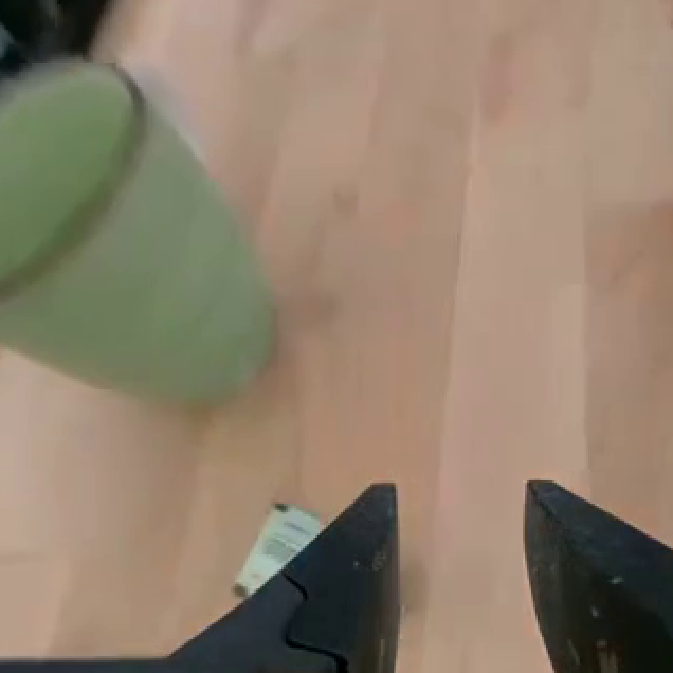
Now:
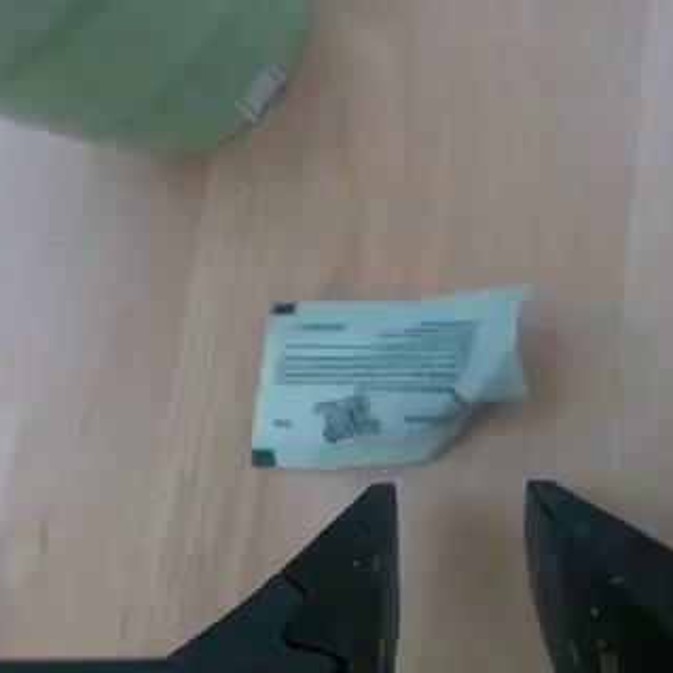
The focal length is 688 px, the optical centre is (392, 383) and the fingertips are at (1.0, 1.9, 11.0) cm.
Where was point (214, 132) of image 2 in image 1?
[215, 395]
